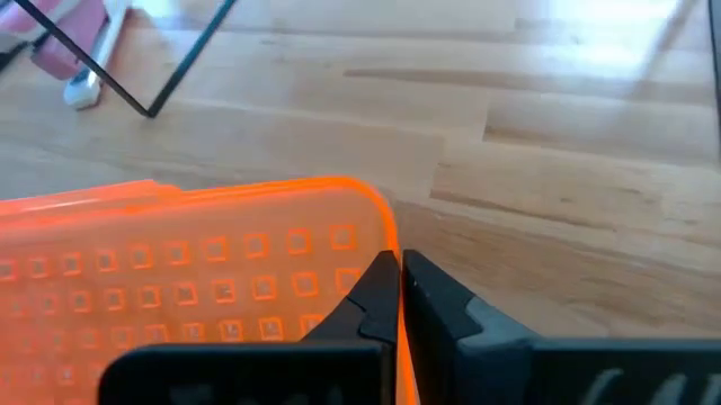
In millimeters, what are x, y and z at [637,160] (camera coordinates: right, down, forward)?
(151, -24, 203)

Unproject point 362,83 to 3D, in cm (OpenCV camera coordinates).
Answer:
(-0.4, -9.1, 27.6)

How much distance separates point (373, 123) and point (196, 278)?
162 millimetres

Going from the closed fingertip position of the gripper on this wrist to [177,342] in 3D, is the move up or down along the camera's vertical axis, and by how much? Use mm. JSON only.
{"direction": "down", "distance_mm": 34}

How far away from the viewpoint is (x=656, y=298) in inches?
6.64

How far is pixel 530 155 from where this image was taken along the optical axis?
218 millimetres

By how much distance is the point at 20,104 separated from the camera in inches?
14.29

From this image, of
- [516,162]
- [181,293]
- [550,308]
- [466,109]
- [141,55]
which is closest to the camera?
[181,293]

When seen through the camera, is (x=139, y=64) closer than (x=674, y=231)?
No

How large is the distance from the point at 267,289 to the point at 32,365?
10.0 centimetres

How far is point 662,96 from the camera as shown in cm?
21.9

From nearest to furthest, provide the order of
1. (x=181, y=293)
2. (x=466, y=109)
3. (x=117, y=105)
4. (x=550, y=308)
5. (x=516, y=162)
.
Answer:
(x=181, y=293) → (x=550, y=308) → (x=516, y=162) → (x=466, y=109) → (x=117, y=105)

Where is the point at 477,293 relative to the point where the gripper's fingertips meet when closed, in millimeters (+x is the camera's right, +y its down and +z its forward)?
(46, 27, 78)

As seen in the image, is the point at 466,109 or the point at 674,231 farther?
the point at 466,109

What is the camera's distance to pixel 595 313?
0.561ft

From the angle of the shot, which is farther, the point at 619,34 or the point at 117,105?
the point at 117,105

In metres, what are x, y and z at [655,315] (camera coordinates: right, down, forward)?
(0.132, 0.051, 0.165)

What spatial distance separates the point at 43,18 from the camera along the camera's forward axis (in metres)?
0.235

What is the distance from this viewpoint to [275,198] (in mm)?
130

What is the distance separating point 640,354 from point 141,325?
6.13 inches

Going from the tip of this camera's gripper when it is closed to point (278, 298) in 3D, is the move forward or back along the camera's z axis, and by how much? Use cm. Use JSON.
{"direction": "forward", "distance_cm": 2.4}

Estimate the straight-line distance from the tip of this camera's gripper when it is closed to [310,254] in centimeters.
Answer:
3.8

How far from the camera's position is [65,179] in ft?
0.966

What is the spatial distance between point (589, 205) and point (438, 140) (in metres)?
0.094

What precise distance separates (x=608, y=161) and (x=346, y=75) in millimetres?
188

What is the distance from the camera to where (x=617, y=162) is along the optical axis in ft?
0.671

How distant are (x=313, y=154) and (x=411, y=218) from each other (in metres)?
0.085
